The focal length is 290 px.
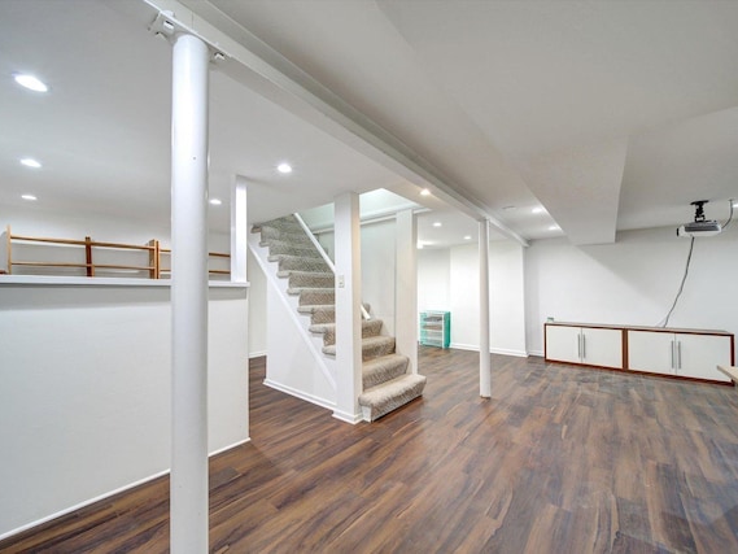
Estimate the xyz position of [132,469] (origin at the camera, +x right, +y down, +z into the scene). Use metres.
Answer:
(-1.48, 1.20, 1.81)

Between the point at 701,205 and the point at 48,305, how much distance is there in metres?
5.71

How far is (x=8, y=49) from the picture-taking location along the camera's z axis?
1.12 metres

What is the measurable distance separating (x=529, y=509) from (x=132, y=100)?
10.2 feet

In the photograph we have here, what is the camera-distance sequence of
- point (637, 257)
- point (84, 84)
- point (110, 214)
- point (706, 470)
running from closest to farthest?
point (84, 84), point (706, 470), point (110, 214), point (637, 257)

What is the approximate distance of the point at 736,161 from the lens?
2175 mm

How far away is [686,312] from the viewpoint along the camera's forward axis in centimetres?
456

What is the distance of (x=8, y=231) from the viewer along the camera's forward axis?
330 centimetres

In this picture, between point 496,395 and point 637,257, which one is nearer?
point 496,395

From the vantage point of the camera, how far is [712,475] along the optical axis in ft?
6.66

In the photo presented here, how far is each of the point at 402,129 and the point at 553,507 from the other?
2396mm

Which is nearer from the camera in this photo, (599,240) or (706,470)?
(706,470)

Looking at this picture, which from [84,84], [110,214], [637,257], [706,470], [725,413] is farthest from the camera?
[637,257]

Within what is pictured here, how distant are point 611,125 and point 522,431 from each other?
2462mm

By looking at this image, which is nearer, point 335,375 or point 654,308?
point 335,375

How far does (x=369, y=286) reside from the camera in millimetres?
4254

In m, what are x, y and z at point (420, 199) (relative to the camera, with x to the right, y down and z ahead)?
(0.58, -0.87, 3.27)

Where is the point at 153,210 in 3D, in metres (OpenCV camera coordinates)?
(-2.82, -0.86, 3.79)

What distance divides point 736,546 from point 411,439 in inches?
69.4

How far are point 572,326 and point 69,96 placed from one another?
250 inches

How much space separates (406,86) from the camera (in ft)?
4.51

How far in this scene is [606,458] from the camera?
7.33 ft

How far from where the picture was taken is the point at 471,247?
20.4 ft
